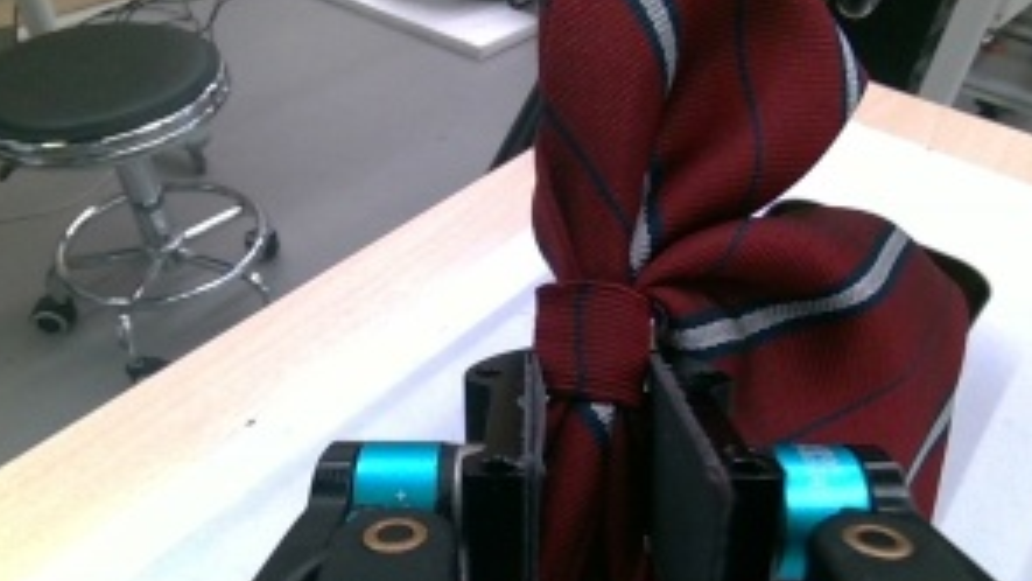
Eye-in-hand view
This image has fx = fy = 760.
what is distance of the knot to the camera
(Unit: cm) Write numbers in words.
Ten centimetres
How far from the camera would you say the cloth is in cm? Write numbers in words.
Ten centimetres
